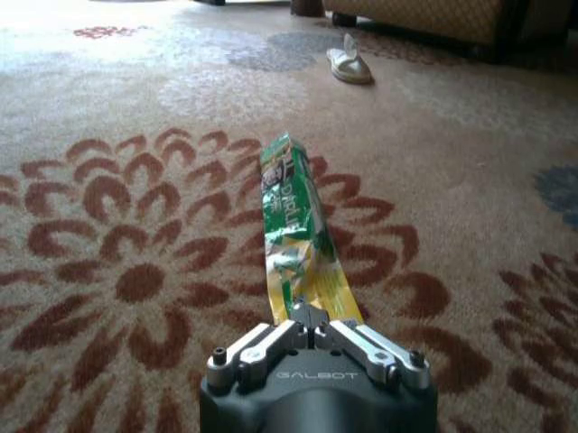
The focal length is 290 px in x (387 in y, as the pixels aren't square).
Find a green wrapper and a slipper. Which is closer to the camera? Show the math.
Green wrapper: pixel (293, 229), depth ≈ 29.0 cm
Slipper: pixel (348, 63), depth ≈ 78.7 cm
Compare the depths: 29.0 < 78.7
Closer: green wrapper
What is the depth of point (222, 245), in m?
0.301
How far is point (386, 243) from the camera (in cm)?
31.7
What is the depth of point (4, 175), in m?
0.370
